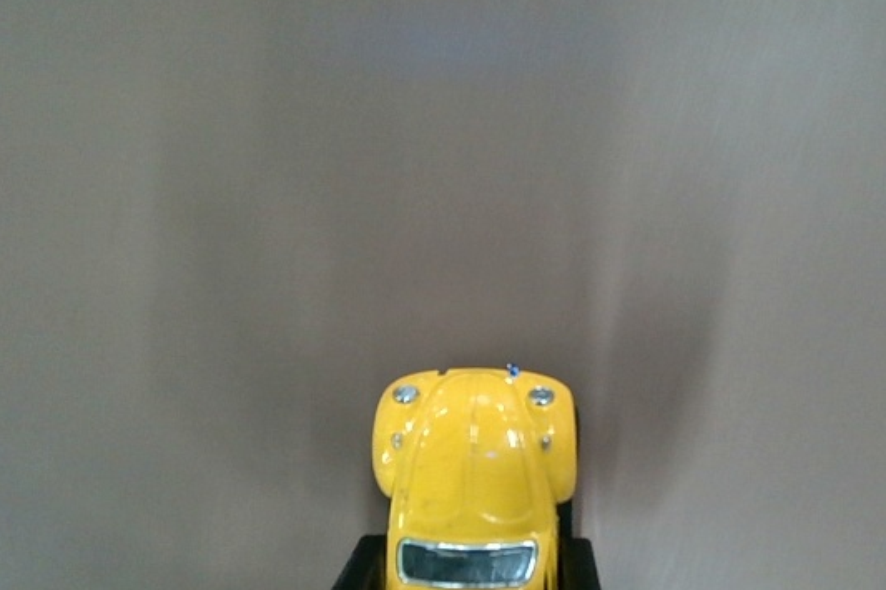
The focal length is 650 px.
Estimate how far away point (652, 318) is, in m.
0.151
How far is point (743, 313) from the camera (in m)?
0.149
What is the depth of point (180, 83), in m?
0.151
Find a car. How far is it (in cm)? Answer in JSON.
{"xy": [471, 555], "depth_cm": 12.9}
